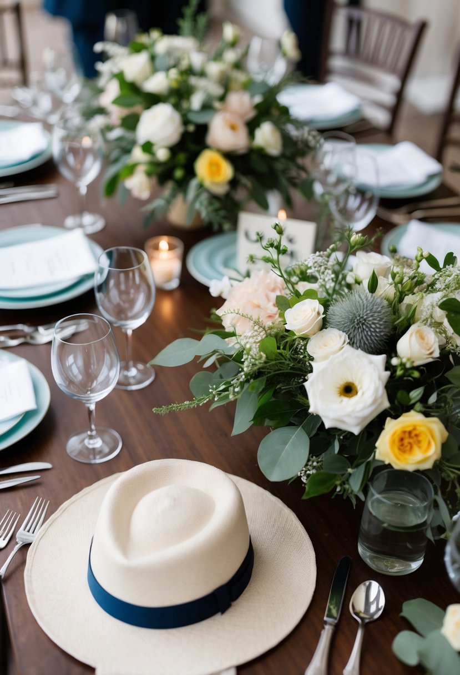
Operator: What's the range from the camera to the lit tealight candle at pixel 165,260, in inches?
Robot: 64.4
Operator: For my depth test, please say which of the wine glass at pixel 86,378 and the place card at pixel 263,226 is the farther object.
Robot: place card
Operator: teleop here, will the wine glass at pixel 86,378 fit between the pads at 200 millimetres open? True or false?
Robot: True.
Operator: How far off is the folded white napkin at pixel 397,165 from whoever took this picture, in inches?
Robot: 78.3
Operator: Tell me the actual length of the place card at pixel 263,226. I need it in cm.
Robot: 12.2
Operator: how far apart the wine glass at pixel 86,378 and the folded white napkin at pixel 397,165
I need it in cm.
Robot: 91.8
